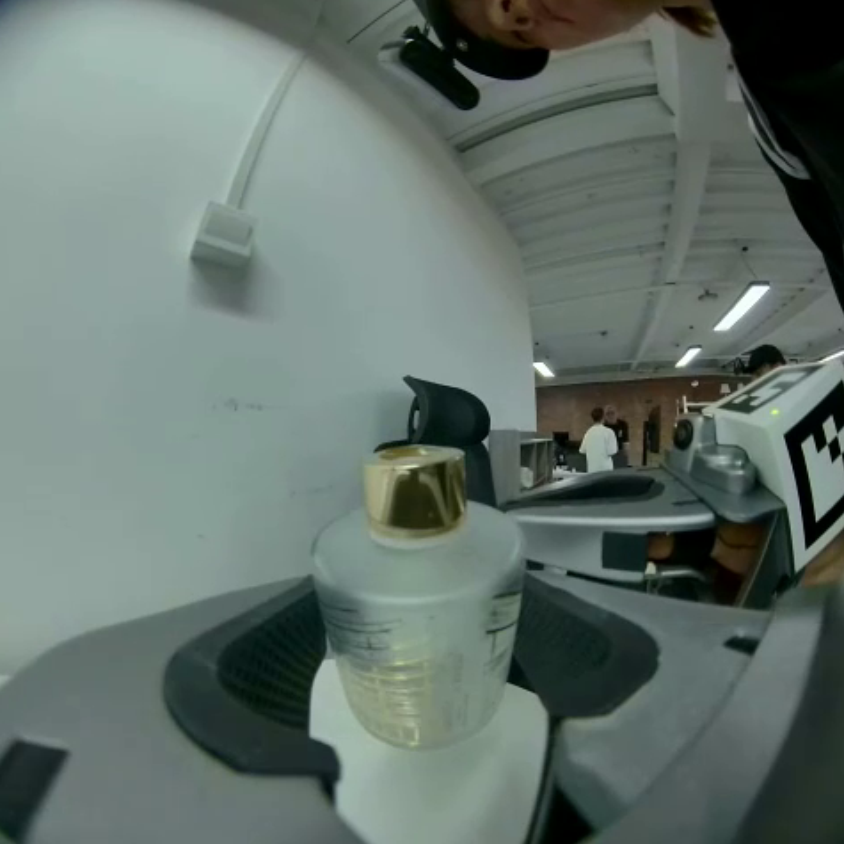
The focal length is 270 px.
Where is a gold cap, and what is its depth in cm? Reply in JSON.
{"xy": [414, 493], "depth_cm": 6.4}
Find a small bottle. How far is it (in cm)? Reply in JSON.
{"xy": [418, 621], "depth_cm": 5.8}
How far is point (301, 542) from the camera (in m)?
0.398
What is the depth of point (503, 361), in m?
1.067
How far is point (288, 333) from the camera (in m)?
0.376
